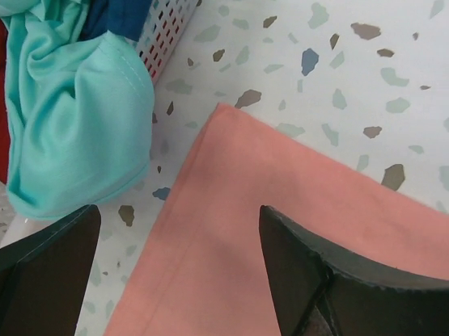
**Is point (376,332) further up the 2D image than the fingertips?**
no

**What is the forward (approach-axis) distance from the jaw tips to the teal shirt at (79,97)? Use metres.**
0.05

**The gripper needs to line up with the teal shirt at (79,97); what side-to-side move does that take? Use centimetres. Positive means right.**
-5

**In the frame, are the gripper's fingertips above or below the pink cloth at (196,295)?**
above

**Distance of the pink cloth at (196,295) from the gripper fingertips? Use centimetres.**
12

